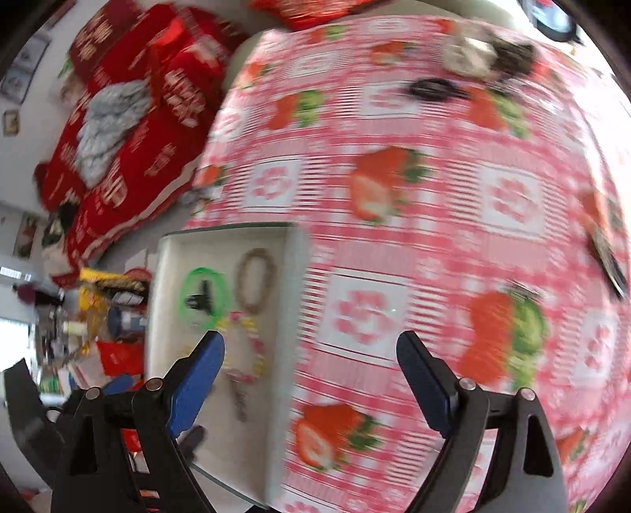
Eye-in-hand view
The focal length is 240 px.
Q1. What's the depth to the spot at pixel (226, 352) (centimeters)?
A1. 23.7 centimeters

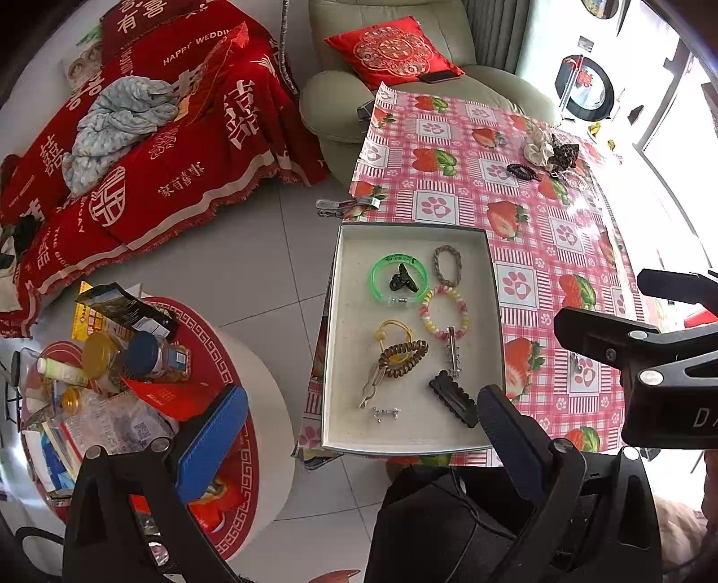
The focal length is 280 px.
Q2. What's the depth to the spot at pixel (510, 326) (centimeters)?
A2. 34.3 centimeters

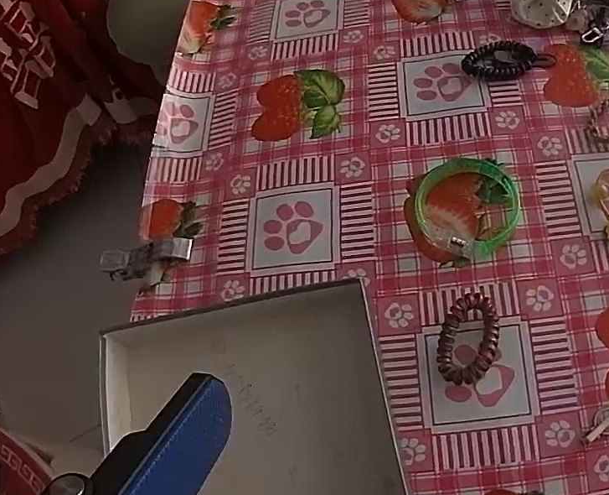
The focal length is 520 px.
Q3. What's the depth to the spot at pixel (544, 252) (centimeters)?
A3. 33.5 centimeters

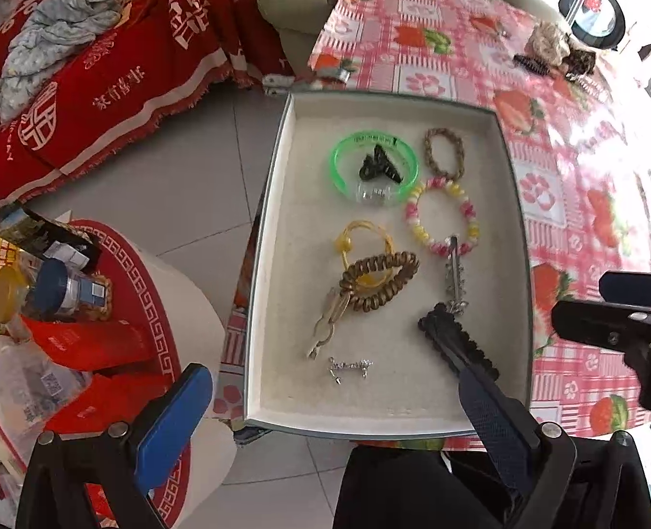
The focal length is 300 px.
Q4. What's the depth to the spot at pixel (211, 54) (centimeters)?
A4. 71.3 centimeters

